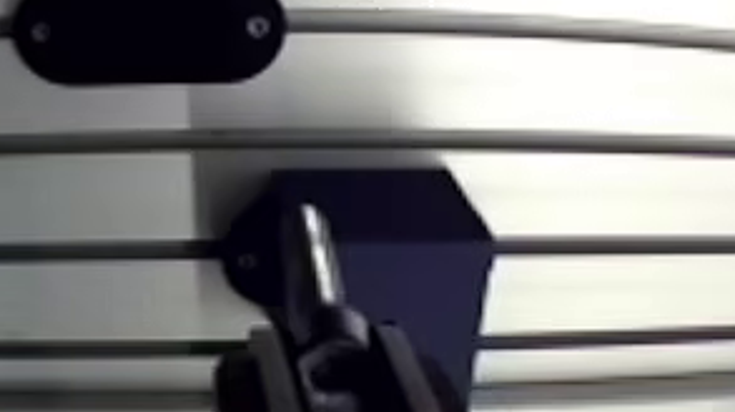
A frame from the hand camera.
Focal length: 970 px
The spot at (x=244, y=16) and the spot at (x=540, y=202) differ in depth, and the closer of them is the spot at (x=244, y=16).
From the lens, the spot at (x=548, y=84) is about 403 mm away.
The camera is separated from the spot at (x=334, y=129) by 397 mm.
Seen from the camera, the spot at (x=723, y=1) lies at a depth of 401 mm.
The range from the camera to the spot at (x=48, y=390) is 425 mm.
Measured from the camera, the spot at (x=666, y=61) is 408 mm away.
